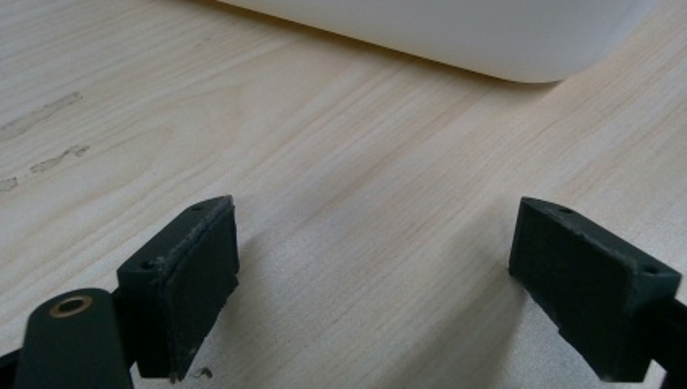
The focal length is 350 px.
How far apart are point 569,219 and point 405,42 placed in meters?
0.10

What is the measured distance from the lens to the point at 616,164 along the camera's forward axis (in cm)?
13.0

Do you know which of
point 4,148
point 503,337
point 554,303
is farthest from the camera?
point 4,148

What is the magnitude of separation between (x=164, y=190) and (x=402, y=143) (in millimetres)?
95

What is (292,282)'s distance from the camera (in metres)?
0.12

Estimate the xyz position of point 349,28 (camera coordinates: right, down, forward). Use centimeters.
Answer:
(0.2, -7.2, 15.2)

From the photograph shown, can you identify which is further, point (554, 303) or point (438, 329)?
point (438, 329)

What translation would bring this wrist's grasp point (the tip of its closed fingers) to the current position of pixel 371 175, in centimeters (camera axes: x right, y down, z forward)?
(0.1, -1.5, 2.3)

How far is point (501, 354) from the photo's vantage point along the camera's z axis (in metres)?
0.11

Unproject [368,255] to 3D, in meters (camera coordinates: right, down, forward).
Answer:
(0.009, 0.021, 0.122)

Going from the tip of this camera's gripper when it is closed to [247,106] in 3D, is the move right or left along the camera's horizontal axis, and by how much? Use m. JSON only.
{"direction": "left", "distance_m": 0.052}

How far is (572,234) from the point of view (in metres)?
0.08

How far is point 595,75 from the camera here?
151 mm

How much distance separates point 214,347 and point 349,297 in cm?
4.5

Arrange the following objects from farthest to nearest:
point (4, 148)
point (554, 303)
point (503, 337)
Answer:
point (4, 148) > point (503, 337) > point (554, 303)

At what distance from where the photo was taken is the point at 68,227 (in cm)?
12.9

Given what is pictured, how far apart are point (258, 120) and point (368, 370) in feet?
0.34

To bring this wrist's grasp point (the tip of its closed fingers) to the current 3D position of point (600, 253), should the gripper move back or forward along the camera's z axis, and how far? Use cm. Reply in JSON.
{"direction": "back", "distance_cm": 4.4}

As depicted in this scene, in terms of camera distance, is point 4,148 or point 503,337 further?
point 4,148

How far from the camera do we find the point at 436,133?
144 mm

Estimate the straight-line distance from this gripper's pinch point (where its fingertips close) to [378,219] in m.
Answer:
0.01

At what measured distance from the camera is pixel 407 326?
0.11 meters

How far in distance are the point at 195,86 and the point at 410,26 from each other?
98mm

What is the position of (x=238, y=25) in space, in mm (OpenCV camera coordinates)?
(-53, -86, 178)

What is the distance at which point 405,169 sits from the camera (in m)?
0.14
